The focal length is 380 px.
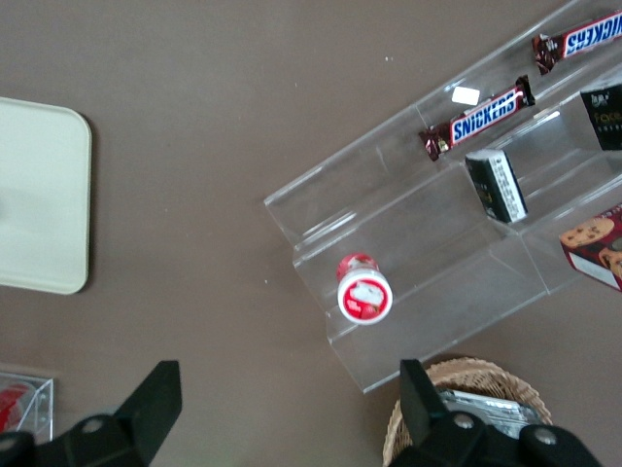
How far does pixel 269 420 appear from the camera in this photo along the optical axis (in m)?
0.608

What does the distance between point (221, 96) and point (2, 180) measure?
1.103 feet

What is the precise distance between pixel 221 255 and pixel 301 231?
0.124 meters

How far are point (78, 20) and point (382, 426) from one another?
734mm

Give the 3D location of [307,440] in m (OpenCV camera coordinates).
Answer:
(-0.013, 0.340, 0.614)

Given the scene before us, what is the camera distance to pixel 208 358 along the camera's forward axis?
23.04 inches

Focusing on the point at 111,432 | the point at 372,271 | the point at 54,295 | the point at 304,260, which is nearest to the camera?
the point at 111,432

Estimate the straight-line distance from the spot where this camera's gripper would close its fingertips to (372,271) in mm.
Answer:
234

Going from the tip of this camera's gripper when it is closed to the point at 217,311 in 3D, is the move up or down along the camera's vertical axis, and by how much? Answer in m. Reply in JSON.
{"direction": "down", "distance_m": 0.065}

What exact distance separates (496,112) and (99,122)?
0.518 metres

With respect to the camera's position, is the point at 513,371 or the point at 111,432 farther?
the point at 513,371

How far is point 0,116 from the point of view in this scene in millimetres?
507

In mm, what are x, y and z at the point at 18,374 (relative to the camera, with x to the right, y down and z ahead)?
(-475, 224, 595)

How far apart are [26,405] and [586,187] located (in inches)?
31.57

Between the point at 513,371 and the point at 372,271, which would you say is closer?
the point at 372,271

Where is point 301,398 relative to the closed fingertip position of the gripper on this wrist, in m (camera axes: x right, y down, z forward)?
(-0.012, 0.210, 0.443)

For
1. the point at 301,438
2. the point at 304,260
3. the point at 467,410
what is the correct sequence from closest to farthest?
the point at 304,260 < the point at 467,410 < the point at 301,438

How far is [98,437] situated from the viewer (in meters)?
0.091

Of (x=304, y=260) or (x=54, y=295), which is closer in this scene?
(x=304, y=260)

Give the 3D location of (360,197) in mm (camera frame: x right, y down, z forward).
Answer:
(62, -52, 527)

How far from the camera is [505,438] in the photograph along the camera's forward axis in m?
0.096

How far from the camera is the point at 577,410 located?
59.3cm

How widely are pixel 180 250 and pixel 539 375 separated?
58.5 centimetres

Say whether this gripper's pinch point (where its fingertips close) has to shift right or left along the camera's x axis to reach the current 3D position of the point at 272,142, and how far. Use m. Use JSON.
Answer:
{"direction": "left", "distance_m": 0.049}

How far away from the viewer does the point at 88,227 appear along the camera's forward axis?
1.772ft

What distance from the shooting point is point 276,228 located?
0.539 metres

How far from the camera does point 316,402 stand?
59.9cm
